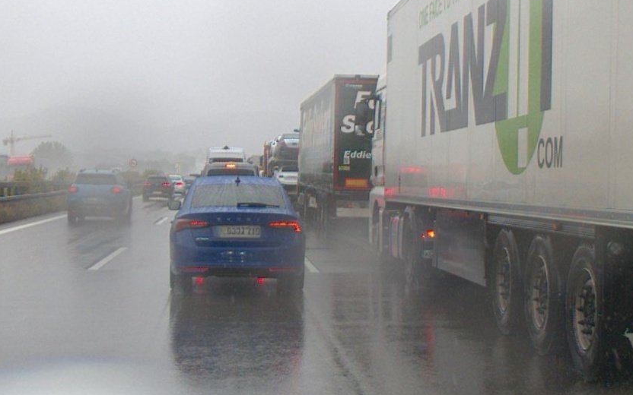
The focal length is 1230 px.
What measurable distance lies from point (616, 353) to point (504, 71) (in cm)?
581

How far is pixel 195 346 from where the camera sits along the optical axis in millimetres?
14810

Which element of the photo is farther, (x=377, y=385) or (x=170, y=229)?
(x=377, y=385)

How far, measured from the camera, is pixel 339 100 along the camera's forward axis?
31.2 meters

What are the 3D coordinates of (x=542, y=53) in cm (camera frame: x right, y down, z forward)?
(189, -115, 1035)

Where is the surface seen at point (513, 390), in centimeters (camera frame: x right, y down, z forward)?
(99, 92, 625)

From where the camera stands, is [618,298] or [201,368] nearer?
[618,298]

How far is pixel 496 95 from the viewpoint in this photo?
12.4 metres

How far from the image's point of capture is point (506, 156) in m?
11.7

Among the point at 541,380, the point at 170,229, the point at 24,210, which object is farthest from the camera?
the point at 24,210

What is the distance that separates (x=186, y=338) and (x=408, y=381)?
55.0ft

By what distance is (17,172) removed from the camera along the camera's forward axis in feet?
143

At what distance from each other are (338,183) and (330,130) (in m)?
1.34

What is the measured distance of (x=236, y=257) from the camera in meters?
14.9

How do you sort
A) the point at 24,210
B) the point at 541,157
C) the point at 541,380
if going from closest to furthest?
the point at 541,380, the point at 541,157, the point at 24,210

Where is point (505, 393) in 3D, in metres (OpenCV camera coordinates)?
(0.94, 0.94, 6.24)

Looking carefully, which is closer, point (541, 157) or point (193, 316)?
point (541, 157)

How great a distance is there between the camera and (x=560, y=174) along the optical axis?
9865 millimetres

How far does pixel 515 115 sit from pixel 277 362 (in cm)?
501

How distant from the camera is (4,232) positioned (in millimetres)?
30768

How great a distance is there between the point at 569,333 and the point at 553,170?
12.8 feet

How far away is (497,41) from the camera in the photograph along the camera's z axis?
12.1 m

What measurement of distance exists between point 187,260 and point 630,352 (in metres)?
8.99
